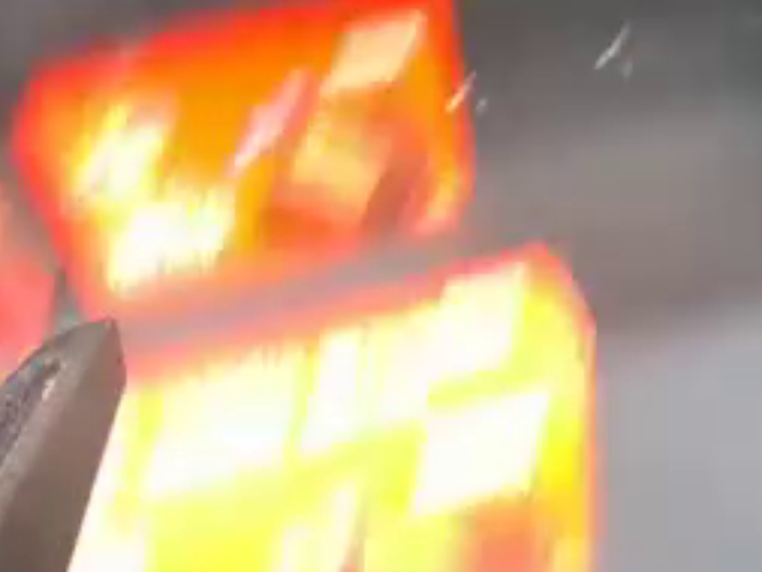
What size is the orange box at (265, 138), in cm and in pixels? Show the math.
True span ≈ 18.1 cm
Opposite edges: (37, 195), (461, 91)
Span in pixels = √((461 − 37)² + (195 − 91)²) = 437 px
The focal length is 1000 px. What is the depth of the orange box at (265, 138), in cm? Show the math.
Distance from the camera = focal length × true span / span in pixels = 1000 × 18.1 / 437 = 41.4 cm
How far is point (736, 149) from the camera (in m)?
0.45
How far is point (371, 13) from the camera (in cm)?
40.9
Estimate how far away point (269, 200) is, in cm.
42.3
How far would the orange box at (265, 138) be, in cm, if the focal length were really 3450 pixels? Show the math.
Distance from the camera = focal length × true span / span in pixels = 3450 × 18.1 / 437 = 142.9 cm
